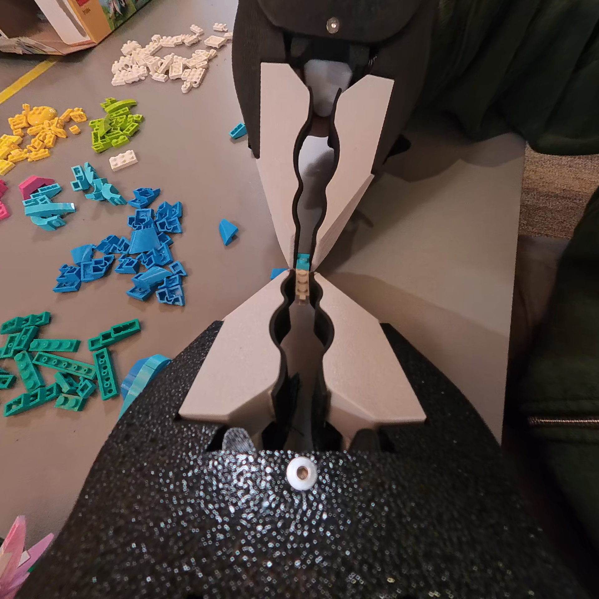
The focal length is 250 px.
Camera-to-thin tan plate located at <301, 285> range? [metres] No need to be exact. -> Approximately 0.14 metres.
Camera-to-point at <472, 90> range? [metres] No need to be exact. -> Approximately 0.19 metres.
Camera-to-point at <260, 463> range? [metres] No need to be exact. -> Approximately 0.05 metres.
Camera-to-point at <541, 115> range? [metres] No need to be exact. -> Approximately 0.19 metres.
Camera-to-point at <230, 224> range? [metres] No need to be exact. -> Approximately 0.19 metres.
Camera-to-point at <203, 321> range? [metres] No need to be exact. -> Approximately 0.17 metres.
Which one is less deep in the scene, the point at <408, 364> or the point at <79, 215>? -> The point at <408, 364>.
